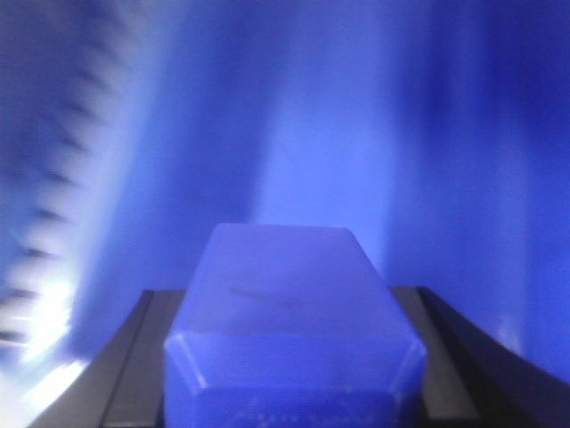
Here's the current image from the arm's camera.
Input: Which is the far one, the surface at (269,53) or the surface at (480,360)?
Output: the surface at (269,53)
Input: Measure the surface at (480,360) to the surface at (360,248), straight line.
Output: 35 mm
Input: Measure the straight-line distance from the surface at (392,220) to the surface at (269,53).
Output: 201 mm
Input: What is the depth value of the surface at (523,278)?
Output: 323 mm
